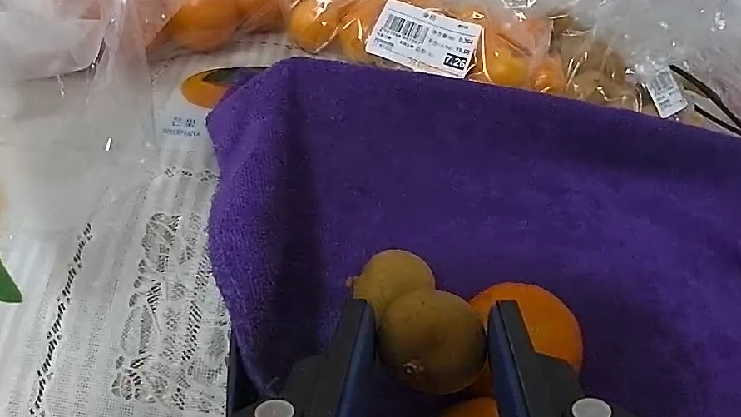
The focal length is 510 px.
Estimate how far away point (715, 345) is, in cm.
18.6
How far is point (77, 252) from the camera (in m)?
0.147
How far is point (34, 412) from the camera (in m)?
0.104
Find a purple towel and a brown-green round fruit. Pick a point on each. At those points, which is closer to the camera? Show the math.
Purple towel: pixel (521, 190), depth ≈ 22.9 cm
Brown-green round fruit: pixel (429, 340), depth ≈ 11.1 cm
Compare the depths: 11.1 < 22.9
Closer: brown-green round fruit
